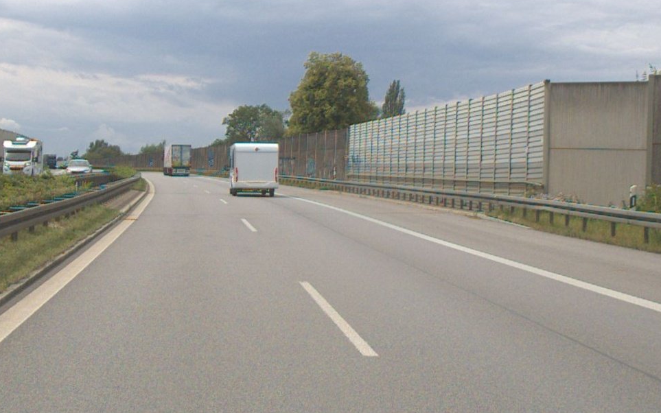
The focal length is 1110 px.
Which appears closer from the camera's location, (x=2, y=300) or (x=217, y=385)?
(x=217, y=385)

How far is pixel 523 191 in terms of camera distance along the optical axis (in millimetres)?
37698

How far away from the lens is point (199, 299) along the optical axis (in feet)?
43.2

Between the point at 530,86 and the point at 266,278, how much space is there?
935 inches

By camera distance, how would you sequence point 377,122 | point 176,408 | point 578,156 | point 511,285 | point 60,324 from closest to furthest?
point 176,408 → point 60,324 → point 511,285 → point 578,156 → point 377,122

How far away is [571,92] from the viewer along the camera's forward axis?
117 ft

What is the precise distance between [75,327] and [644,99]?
27.4m

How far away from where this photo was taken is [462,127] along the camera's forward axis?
154 feet

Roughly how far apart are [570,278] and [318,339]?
7.53 meters

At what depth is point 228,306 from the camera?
12.4 meters

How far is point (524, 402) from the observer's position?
771 centimetres

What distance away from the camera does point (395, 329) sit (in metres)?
11.1

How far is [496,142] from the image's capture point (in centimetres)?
4212

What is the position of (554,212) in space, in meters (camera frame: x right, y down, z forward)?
(6.94, 0.15, 35.10)

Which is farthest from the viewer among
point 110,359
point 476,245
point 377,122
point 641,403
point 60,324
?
point 377,122

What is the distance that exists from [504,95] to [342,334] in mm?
31852

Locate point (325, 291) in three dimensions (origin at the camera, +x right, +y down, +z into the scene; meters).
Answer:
(-0.08, 1.04, 14.27)

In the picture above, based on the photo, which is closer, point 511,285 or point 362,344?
point 362,344

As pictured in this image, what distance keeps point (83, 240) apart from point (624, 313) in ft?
39.4

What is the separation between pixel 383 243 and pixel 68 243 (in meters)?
7.37

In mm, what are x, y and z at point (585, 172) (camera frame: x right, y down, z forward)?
(7980, -1022, 35588)

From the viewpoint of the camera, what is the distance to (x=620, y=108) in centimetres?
3511

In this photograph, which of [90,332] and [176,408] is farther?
[90,332]
